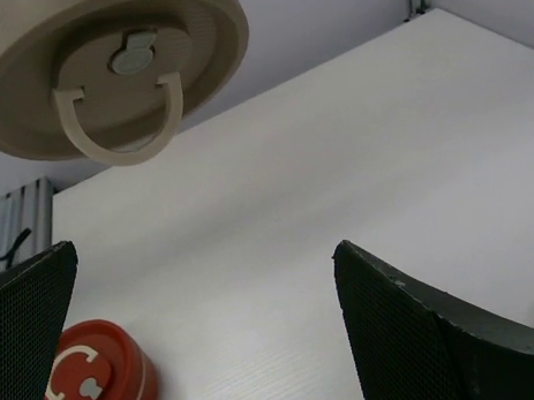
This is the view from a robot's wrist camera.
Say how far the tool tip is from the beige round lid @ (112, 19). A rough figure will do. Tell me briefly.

About 3 in.

